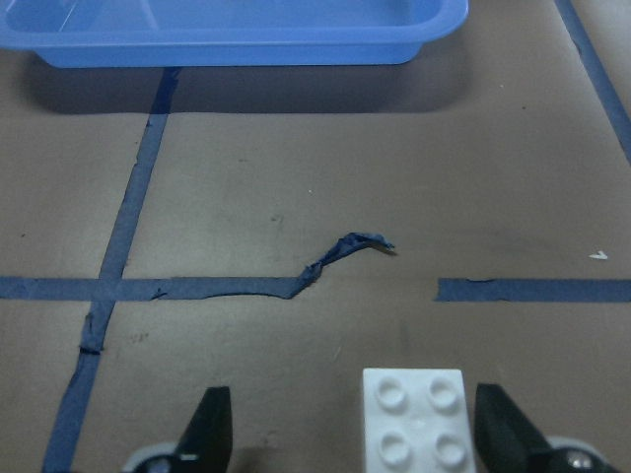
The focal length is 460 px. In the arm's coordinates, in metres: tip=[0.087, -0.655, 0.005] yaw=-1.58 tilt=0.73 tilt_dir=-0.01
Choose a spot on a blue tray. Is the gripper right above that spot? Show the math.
Blue tray: pixel (73, 33)
Going straight down, the gripper lands at: (350, 405)
Error right in the image ≈ -0.132 m
Error up in the image ≈ 0.174 m
Image right, in the arm's axes = (cos(yaw), sin(yaw)) = (cos(-1.58), sin(-1.58)) = (-0.009, -1.000)
Image up, in the arm's axes = (-sin(yaw), cos(yaw)) = (1.000, -0.009)
Move = error right × image right + error up × image up = -0.132 × (-0.009, -1.000) + 0.174 × (1.000, -0.009) = (0.175, 0.130) m
Goal = tip + move = (0.087, -0.655) + (0.175, 0.130) = (0.262, -0.525) m
Length of the move = √(0.175² + 0.130²) = 0.218 m
Lined up (within 0.02 m)? 0.218 ≥ 0.02, so no
